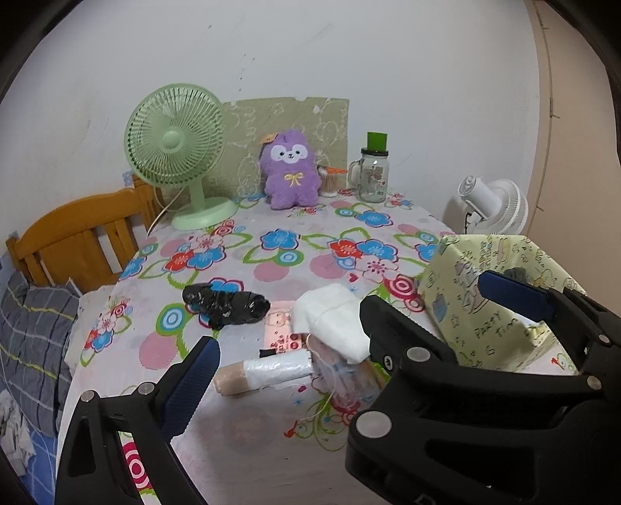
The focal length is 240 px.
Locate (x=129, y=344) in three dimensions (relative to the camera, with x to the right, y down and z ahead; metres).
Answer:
(-0.235, 0.094, 0.228)

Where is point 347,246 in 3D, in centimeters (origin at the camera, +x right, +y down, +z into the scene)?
(6.0, -4.3, 41.2)

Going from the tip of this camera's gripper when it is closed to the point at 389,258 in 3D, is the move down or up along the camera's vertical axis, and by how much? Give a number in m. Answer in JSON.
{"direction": "up", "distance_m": 0.056}

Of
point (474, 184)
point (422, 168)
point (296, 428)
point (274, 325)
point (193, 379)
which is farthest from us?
point (422, 168)

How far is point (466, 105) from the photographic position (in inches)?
23.03

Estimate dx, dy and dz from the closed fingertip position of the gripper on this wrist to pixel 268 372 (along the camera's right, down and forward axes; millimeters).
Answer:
(-40, 56, 69)

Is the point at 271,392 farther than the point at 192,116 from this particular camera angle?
No

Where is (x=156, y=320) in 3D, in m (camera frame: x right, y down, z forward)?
(-0.210, 0.066, 0.266)

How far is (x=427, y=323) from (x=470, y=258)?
100mm

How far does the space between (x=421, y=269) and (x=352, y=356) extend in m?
0.236

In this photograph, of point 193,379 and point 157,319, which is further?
point 157,319

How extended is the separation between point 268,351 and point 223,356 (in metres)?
0.051

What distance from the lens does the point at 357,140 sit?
24.71 inches

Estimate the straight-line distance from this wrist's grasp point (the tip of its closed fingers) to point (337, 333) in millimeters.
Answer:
69

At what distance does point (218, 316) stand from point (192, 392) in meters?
0.189

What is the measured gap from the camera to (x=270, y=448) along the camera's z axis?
0.155 metres

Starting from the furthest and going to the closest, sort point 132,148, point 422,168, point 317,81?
point 422,168 > point 317,81 > point 132,148

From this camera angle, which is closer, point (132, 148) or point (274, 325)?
point (274, 325)

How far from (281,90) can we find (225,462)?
2.409ft

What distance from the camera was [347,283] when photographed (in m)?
0.329

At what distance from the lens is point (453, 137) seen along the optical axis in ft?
2.162

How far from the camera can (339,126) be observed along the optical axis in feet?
1.943

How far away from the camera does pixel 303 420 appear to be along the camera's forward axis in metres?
0.179

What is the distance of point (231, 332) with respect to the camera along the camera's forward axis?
0.852 feet

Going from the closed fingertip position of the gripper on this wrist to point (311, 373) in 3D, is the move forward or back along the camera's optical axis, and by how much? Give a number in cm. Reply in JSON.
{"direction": "forward", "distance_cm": 7.7}

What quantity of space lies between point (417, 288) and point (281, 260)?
0.212 m

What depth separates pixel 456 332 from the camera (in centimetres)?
21.2
